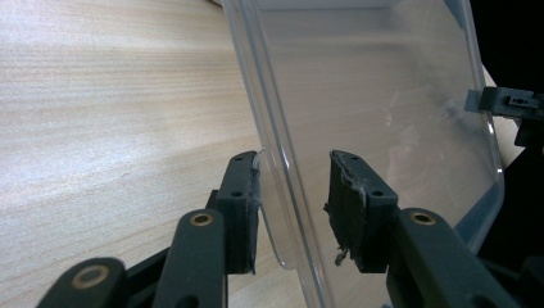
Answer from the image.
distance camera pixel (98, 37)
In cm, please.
12 centimeters
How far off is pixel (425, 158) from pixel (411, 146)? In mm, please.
21 millimeters
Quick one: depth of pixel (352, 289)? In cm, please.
14 centimeters
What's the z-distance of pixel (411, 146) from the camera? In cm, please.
23 centimeters
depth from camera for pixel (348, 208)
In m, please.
0.08 meters
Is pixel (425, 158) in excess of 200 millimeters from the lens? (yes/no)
yes
